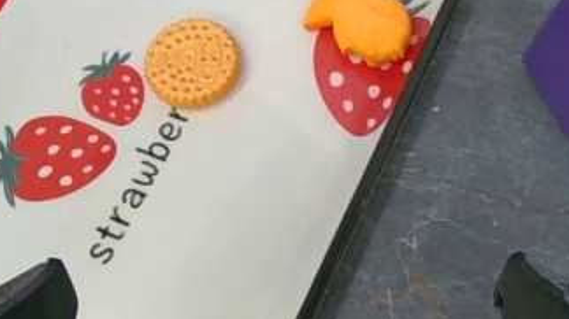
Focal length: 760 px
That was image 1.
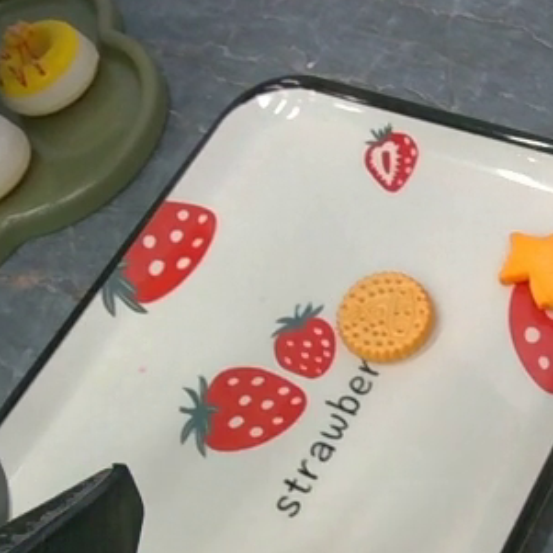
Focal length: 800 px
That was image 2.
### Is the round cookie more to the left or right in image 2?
Right.

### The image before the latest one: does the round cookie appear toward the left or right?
Left.

